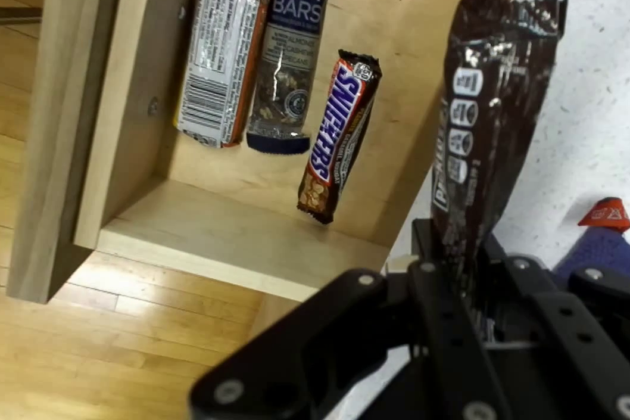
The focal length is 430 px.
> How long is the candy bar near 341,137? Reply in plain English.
The real-world length of the candy bar near 341,137 comes to approximately 4.8 inches.
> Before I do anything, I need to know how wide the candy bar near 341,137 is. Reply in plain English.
The real width of the candy bar near 341,137 is roughly 1.3 inches.
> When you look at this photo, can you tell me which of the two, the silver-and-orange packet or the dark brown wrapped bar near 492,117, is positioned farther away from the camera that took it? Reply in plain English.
Ranking the silver-and-orange packet and the dark brown wrapped bar near 492,117 by depth, the farther comes out as the silver-and-orange packet.
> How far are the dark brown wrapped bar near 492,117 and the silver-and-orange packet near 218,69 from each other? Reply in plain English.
Straight-line distance, the dark brown wrapped bar near 492,117 to the silver-and-orange packet: 8.5 inches.
